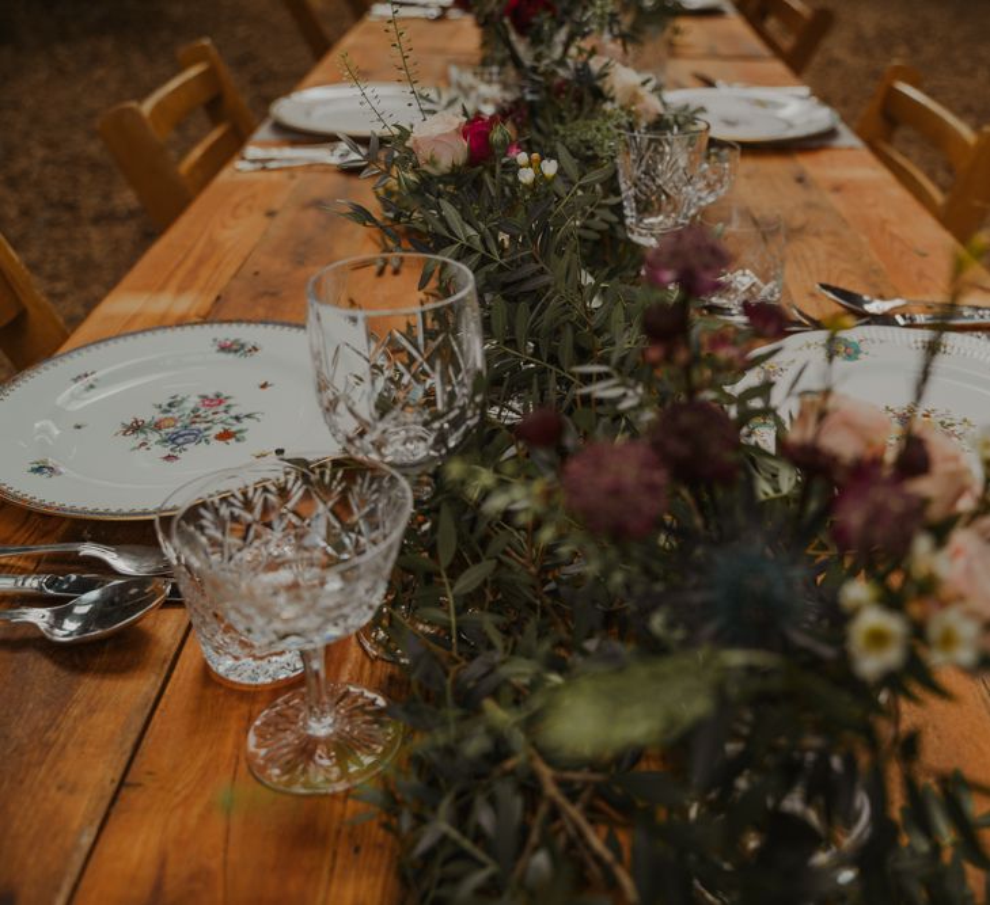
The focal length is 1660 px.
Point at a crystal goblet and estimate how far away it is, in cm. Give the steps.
Location: (397, 367)
Edge pixels: (397, 253), (397, 656)
Apparent size = 656 - 253 = 403 px
Physical size ≈ 16.2 cm
Distance = focal length × physical size / apparent size = 1660 × 16.2 / 403 = 66.7 cm
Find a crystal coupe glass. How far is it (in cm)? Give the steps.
Location: (302, 600)
Edge pixels: (285, 461), (326, 790)
Apparent size = √((326 - 285)² + (790 - 461)²) = 332 px
Physical size ≈ 12.9 cm
Distance = focal length × physical size / apparent size = 1660 × 12.9 / 332 = 64.5 cm
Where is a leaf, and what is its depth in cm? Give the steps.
Location: (629, 706)
Edge pixels: (535, 733), (720, 679)
Apparent size = √((720 - 535)² + (733 - 679)²) = 193 px
Physical size ≈ 6.2 cm
Distance = focal length × physical size / apparent size = 1660 × 6.2 / 193 = 53.3 cm
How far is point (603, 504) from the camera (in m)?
0.54
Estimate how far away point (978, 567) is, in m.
0.54
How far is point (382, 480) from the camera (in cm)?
65.2
